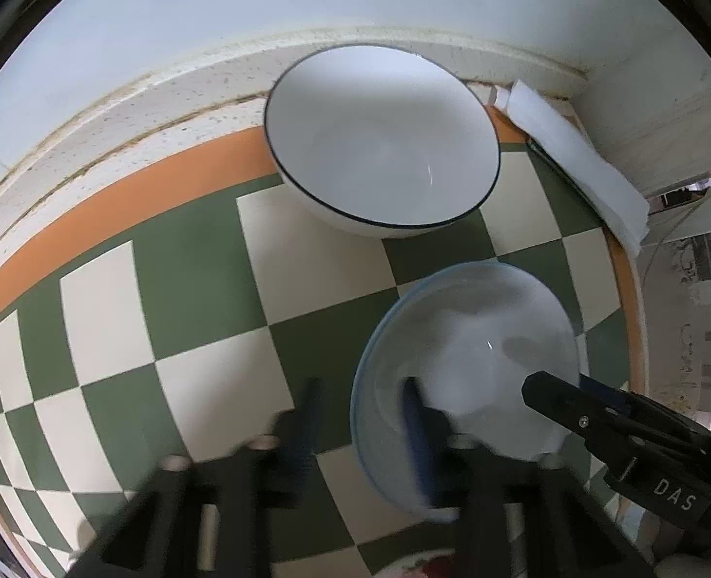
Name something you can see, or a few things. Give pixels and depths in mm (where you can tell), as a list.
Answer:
- pale blue-rimmed bowl (475, 361)
- folded white cloth (577, 157): 204 mm
- green-and-cream checked cloth (202, 279): 163 mm

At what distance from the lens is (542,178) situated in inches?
8.35

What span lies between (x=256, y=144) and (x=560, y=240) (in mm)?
246

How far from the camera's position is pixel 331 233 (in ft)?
0.582

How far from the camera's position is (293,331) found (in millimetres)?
167

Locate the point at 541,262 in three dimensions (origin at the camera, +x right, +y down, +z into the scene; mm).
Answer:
(144, -23, 200)

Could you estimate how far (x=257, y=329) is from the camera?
16.5cm

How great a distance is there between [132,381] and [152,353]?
0.027 metres

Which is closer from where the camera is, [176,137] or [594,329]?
[176,137]

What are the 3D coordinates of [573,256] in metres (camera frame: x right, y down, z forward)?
(0.188, -0.031, 0.208)

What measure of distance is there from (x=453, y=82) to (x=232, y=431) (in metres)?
0.248

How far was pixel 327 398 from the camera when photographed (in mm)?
166

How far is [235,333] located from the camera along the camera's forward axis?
0.162 meters

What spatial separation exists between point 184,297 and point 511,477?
182 millimetres

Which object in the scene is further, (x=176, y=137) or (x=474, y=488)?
(x=176, y=137)

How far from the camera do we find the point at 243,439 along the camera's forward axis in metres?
0.154

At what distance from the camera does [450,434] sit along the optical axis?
80 mm

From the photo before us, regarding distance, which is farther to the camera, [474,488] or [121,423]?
[121,423]
